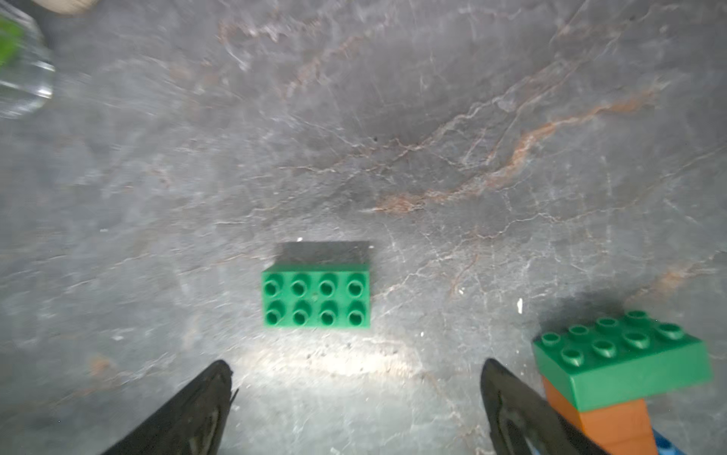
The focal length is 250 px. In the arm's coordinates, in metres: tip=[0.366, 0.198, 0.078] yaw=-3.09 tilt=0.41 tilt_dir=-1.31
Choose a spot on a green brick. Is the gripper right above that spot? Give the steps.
Green brick: at (632, 357)
Where the gripper would land: (365, 315)
Error right in the image ≈ 0.134 m
Error up in the image ≈ -0.011 m
Image right, in the arm's axes = (cos(yaw), sin(yaw)) = (cos(-3.09), sin(-3.09)) = (-0.999, -0.052)
Image up, in the arm's axes = (-sin(yaw), cos(yaw)) = (0.052, -0.999)
Move = error right × image right + error up × image up = 0.134 × (-0.999, -0.052) + (-0.011) × (0.052, -0.999) = (-0.134, 0.004) m
Target = tip + move = (0.366, 0.198) + (-0.134, 0.004) = (0.232, 0.202) m
Distance to move = √((-0.134)² + 0.004²) = 0.134 m
Lined up (within 0.02 m)? 0.134 ≥ 0.02, so no
